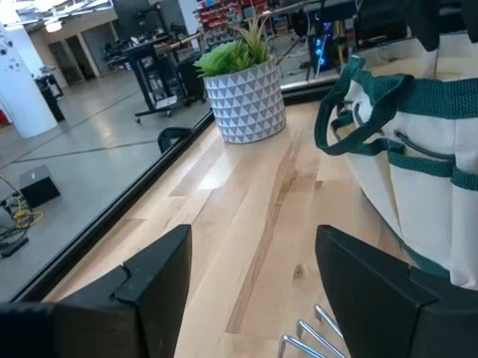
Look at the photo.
How much lateral travel brings the tool tip in line with the bag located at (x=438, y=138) (centimetres)?

right: 10.7 cm

For the hand to aim right at the bag, up or down according to its camera?

up

Work out how far the bag is from the camera's viewpoint. In centimetres, please.

approximately 17.7 cm

